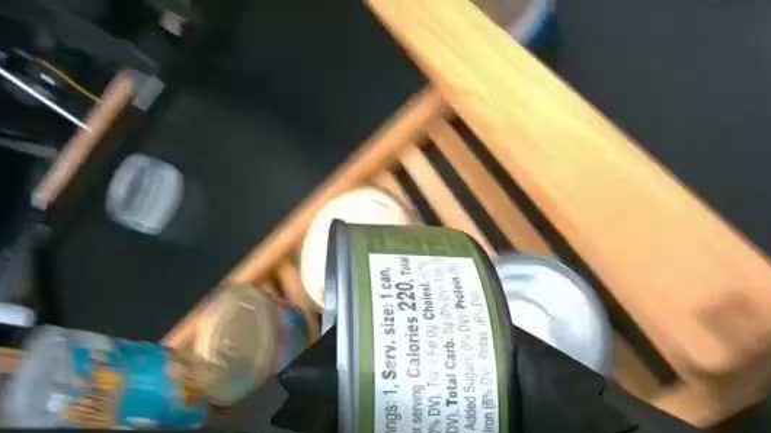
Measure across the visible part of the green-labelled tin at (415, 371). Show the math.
True size ≈ 3.2 cm
Endpoints: (340, 376), (512, 365)
Apparent size = sqrt((512 - 340)^2 + (376 - 365)^2) = 172 px
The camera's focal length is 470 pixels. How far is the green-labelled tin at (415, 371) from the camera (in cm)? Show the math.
Distance from the camera = focal length * true size / apparent size = 470 * 3.2 / 172 = 8.7 cm
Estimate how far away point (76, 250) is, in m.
0.636
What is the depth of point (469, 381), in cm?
8.3
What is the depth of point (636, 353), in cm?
22.5
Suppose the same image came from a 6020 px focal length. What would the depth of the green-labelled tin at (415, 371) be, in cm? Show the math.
Distance from the camera = focal length * true size / apparent size = 6020 * 3.2 / 172 = 112.0 cm
